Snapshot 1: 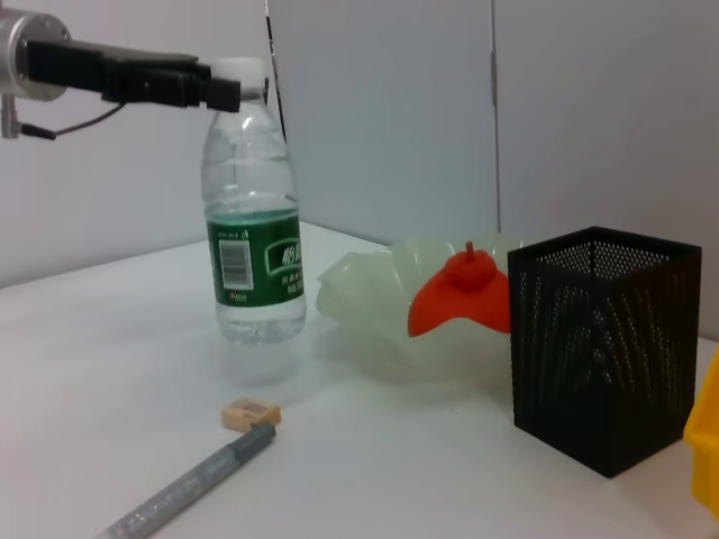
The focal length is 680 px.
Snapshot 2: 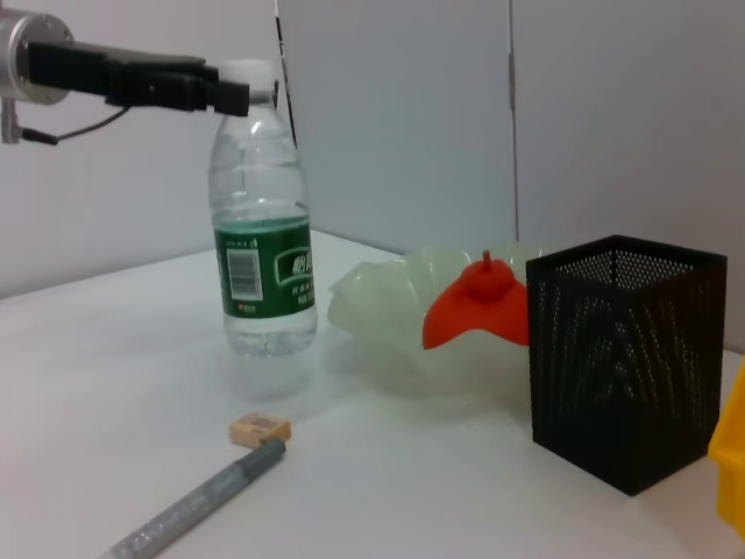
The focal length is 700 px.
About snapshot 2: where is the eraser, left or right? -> left
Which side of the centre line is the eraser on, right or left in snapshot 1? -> left
